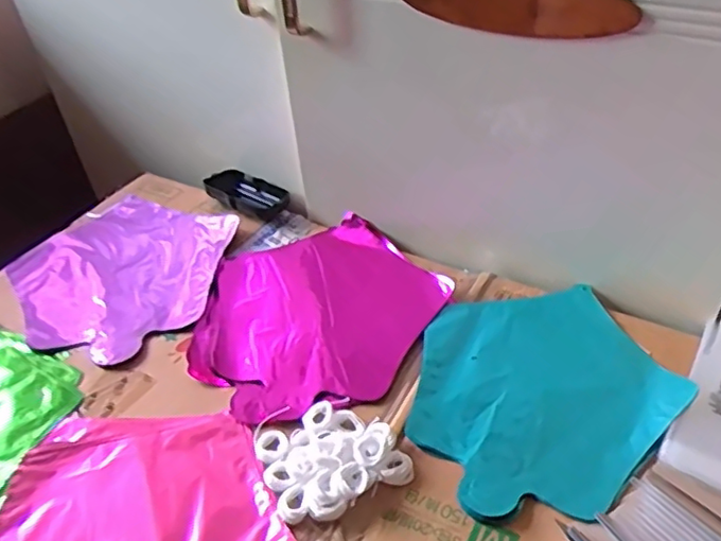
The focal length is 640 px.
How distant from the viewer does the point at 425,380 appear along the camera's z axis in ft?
1.856

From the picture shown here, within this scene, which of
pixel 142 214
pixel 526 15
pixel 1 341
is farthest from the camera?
pixel 142 214

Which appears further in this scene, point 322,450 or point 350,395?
point 350,395

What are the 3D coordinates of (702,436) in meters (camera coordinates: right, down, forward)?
(0.273, 0.133, 0.496)

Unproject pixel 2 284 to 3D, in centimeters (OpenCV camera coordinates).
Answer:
(-39.3, 1.6, 73.8)

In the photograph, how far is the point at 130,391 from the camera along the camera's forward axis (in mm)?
589

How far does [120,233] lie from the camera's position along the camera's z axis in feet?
2.466

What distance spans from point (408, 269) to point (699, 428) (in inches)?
12.41

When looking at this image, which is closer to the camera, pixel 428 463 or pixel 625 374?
pixel 428 463

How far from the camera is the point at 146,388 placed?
1.934ft

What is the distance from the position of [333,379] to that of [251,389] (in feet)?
0.237

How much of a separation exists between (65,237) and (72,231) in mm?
10

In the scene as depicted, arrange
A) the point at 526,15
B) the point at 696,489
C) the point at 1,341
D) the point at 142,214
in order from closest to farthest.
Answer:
the point at 696,489 → the point at 526,15 → the point at 1,341 → the point at 142,214

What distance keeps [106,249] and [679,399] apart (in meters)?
0.597

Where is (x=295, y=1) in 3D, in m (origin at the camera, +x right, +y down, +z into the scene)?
(-0.061, -0.252, 0.609)

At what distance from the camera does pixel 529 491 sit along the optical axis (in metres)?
0.480

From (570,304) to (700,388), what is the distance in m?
0.142

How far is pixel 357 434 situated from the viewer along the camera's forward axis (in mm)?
526

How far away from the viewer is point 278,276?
2.281ft

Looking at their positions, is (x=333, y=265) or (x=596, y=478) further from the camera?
(x=333, y=265)

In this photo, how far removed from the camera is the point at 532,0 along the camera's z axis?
0.511 meters

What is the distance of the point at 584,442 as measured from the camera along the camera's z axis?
513mm

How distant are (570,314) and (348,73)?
1.070 ft
